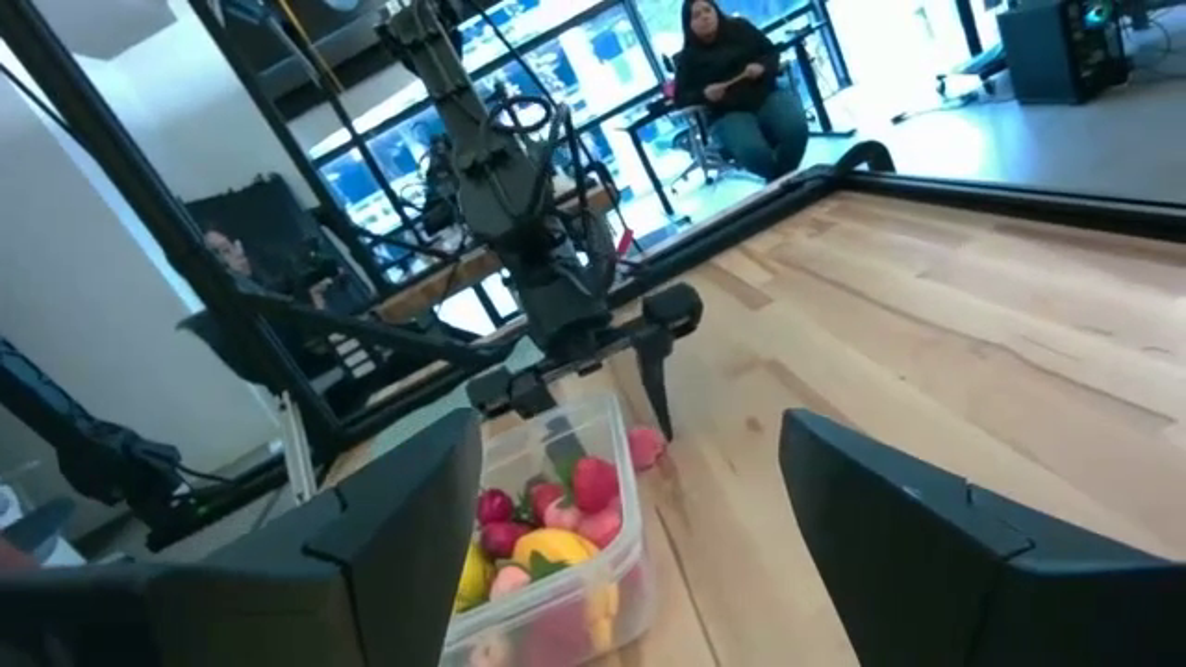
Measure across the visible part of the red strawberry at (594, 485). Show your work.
Physical span ~ 3.1 cm
Edge pixels: (594, 458), (594, 512)
Apparent span = 512 - 458 = 54 px
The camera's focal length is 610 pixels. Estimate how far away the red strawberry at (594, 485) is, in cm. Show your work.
Depth = focal length * physical span / apparent span = 610 * 3.1 / 54 = 35.0 cm
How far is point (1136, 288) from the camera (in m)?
0.350
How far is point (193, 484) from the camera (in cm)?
79.0
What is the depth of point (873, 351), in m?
0.421
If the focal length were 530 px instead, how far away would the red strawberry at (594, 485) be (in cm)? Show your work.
Depth = focal length * physical span / apparent span = 530 * 3.1 / 54 = 30.4 cm
